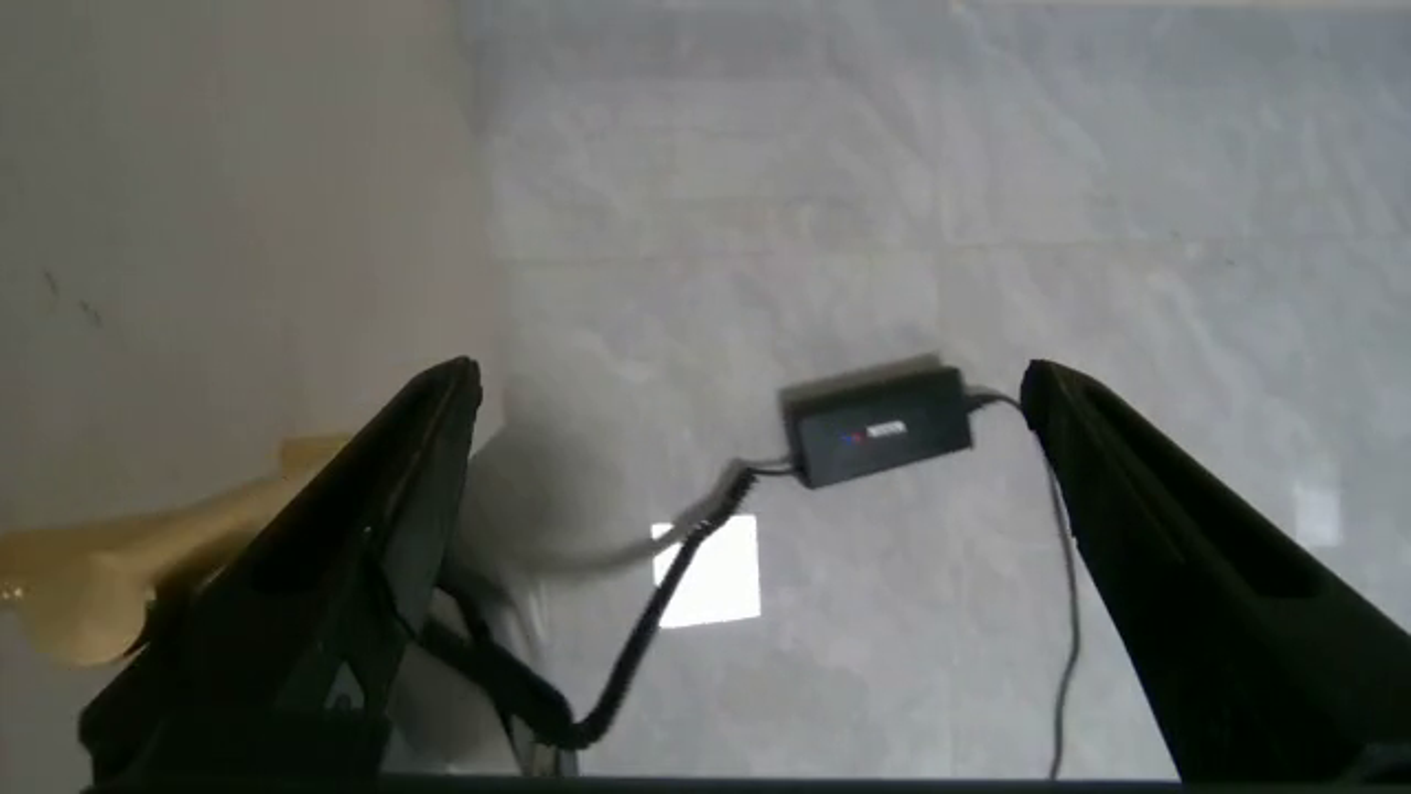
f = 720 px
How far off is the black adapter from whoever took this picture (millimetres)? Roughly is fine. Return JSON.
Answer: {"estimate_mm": 790}
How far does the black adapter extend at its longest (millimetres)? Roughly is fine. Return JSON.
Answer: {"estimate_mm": 203}
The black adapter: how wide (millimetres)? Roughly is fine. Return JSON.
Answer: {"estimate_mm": 100}
